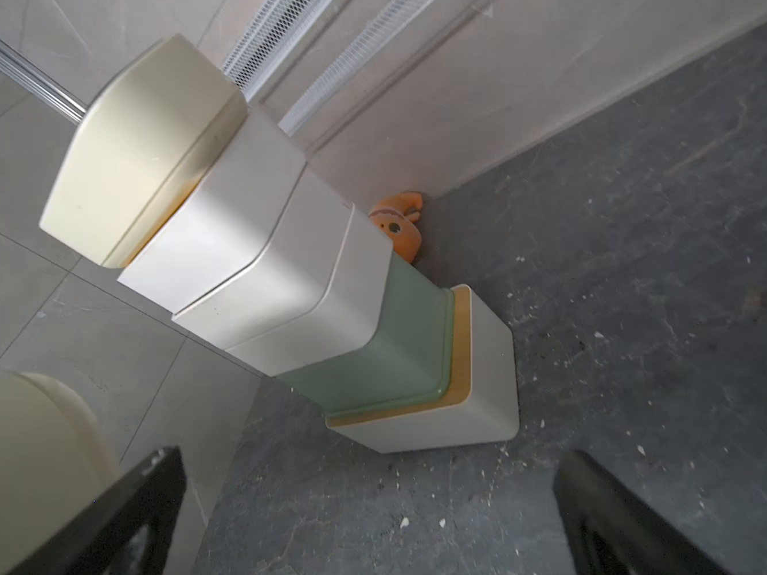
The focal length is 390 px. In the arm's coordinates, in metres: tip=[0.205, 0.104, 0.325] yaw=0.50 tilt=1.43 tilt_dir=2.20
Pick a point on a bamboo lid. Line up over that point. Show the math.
Bamboo lid: pixel (462, 347)
Spot straight below the gripper: below the image
Error right in the image ≈ -0.081 m
Error up in the image ≈ 0.205 m
Image right, in the arm's axes = (cos(yaw), sin(yaw)) = (cos(0.50), sin(0.50)) = (0.878, 0.479)
Image up, in the arm's axes = (-sin(yaw), cos(yaw)) = (-0.479, 0.878)
Move = error right × image right + error up × image up = -0.081 × (0.878, 0.479) + 0.205 × (-0.479, 0.878) = (-0.169, 0.141) m
New position = tip + move = (0.205, 0.104) + (-0.169, 0.141) = (0.036, 0.245) m
Distance to move = √((-0.169)² + 0.141²) = 0.220 m
Lined up to begin with (within 0.02 m)? 0.220 ≥ 0.02, so no
